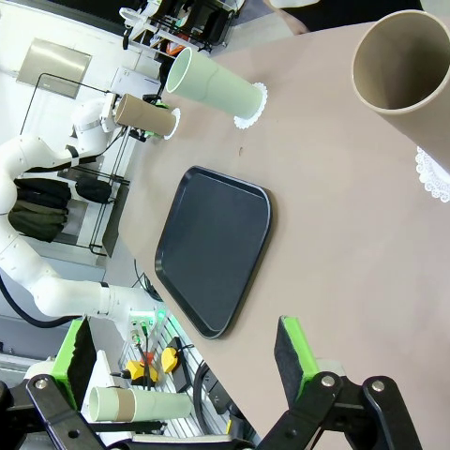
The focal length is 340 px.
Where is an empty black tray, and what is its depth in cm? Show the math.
Location: (215, 248)
Opposite edges: (186, 316), (235, 178)
Size in pixels = √((235 - 186)² + (316 - 178)²) = 146 px
True size ≈ 26.7 cm
Depth = focal length × true size / size in pixels = 340 × 26.7 / 146 = 62.2 cm
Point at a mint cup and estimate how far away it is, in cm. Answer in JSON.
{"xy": [215, 86], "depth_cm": 52.8}
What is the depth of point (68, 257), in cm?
437.7
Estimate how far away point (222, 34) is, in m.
2.72
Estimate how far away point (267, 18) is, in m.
2.13
